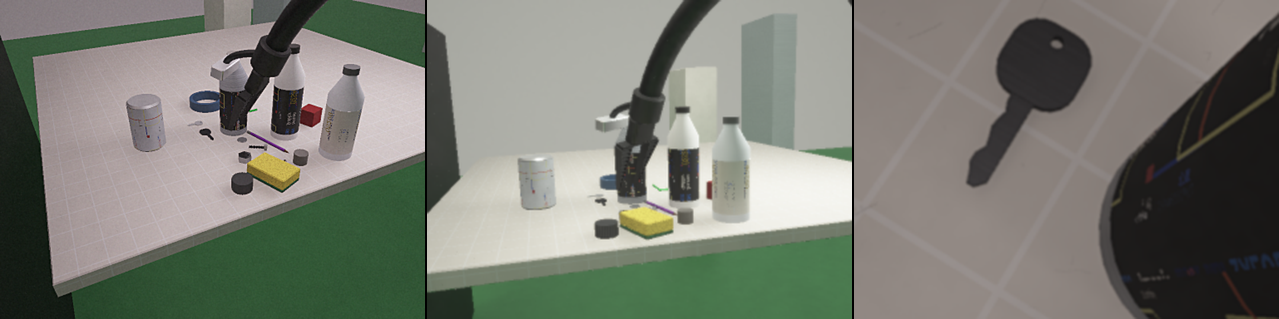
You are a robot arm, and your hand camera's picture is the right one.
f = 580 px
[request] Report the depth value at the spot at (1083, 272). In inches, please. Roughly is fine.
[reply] ~6 inches
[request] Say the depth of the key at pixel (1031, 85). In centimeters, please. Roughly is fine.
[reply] ~17 centimeters
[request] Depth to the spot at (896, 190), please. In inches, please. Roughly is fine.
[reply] ~6 inches
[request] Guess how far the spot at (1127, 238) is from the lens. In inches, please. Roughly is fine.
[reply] ~5 inches
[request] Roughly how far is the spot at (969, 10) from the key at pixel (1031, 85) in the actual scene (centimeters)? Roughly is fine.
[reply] ~3 centimeters
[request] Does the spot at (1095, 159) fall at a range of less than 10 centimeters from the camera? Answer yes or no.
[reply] No
